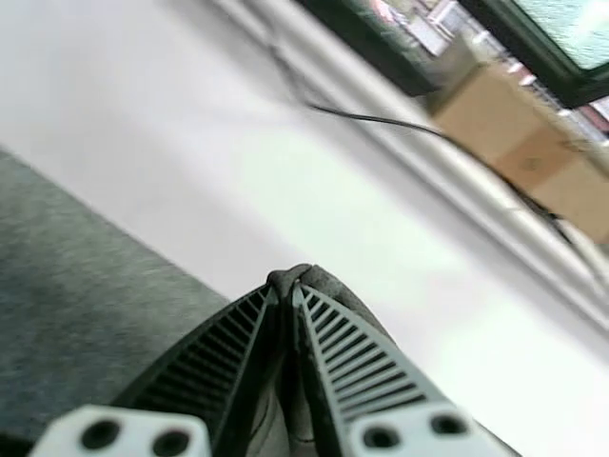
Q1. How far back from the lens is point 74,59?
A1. about 35.1cm

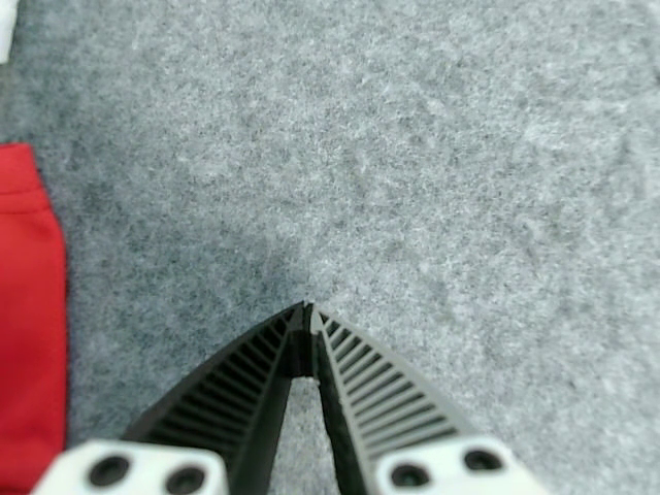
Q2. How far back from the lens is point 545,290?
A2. about 13.3cm

